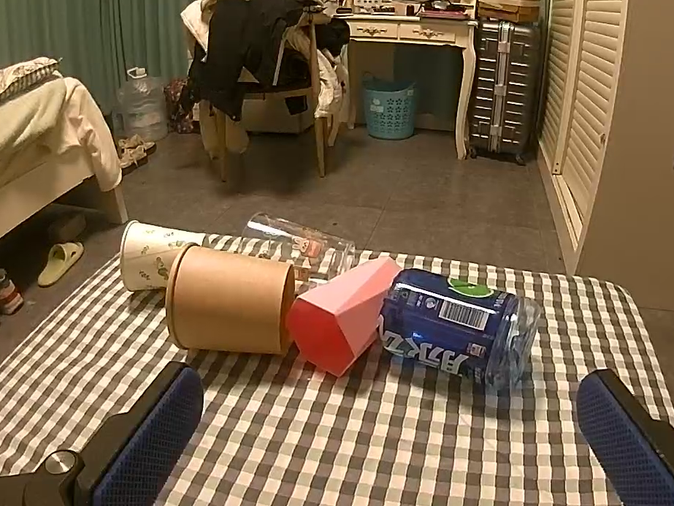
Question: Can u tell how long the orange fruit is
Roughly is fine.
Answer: I don't see any orange fruit in this image.

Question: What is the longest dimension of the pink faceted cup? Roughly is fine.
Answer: Approx. 11cm.

